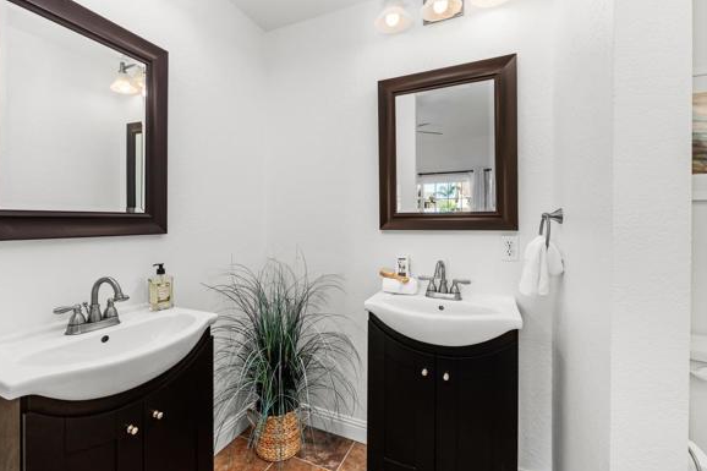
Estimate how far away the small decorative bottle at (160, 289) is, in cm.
124.2
